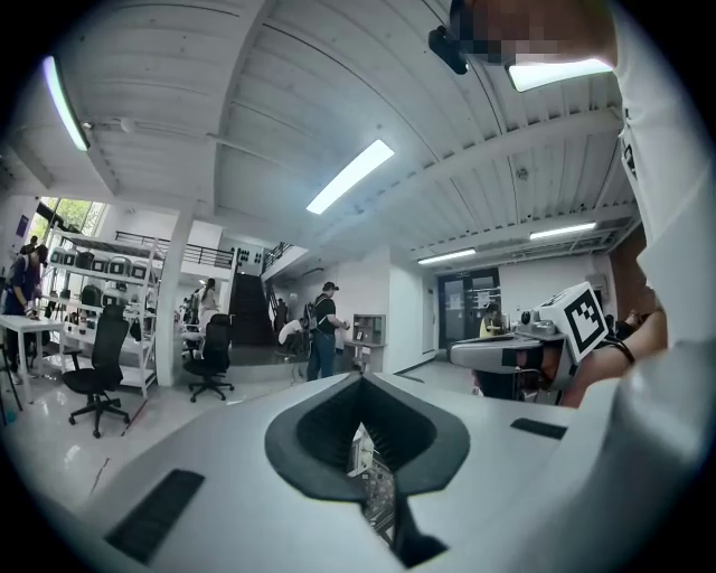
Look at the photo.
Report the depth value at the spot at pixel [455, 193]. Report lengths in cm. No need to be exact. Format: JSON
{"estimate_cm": 195}
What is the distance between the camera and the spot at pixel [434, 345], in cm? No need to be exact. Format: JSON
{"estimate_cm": 459}
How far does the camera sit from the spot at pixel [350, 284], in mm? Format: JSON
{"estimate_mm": 4231}
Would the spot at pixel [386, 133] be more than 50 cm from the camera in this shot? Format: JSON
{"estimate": true}
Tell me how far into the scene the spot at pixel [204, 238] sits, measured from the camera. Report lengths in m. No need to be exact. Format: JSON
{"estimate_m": 5.24}
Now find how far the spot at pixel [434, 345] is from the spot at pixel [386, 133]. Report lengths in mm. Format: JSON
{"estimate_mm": 4983}
